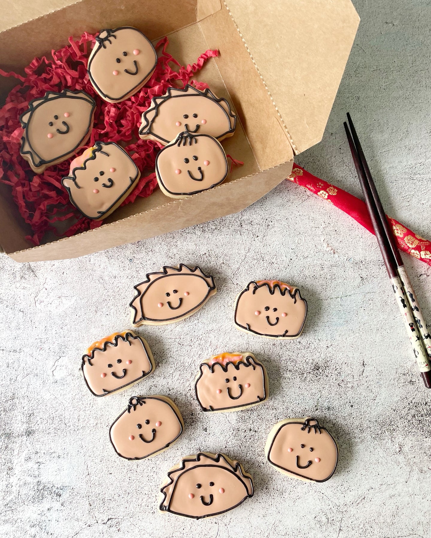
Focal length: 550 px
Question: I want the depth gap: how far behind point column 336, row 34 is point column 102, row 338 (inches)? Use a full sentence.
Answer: The difference in camera distance, point column 102, row 338 minus point column 336, row 34, is 4.2 inches.

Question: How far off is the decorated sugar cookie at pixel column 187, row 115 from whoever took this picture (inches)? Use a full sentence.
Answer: The scene depth at the decorated sugar cookie at pixel column 187, row 115 is 17.3 inches.

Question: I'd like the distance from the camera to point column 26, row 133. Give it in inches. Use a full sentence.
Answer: The distance from the camera to point column 26, row 133 is 17.0 inches.

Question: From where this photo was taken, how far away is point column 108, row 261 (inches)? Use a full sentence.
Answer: Looking through the camera, point column 108, row 261 is about 18.5 inches away.

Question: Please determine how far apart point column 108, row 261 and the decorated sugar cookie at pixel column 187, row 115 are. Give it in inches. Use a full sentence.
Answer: Measured point to point, point column 108, row 261 and the decorated sugar cookie at pixel column 187, row 115 are 5.4 inches apart.

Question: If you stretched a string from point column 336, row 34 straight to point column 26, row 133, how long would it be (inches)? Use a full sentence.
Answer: Measured in 3D, the distance from point column 336, row 34 to point column 26, row 133 is 9.6 inches.

